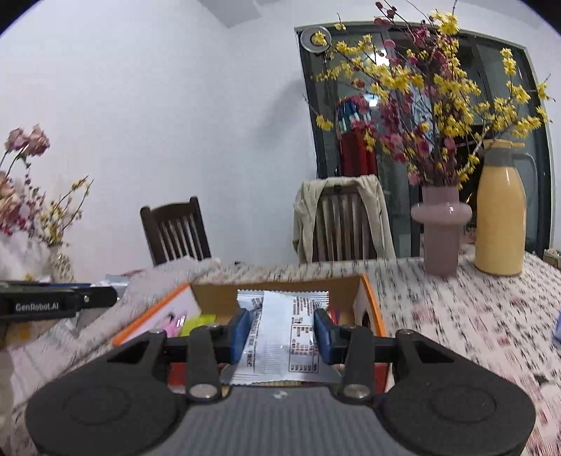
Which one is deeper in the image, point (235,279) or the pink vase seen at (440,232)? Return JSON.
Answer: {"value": "point (235,279)"}
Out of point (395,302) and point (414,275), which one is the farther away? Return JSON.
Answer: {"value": "point (414,275)"}
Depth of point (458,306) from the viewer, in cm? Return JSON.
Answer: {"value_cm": 38.2}
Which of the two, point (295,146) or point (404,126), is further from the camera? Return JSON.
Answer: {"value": "point (295,146)"}
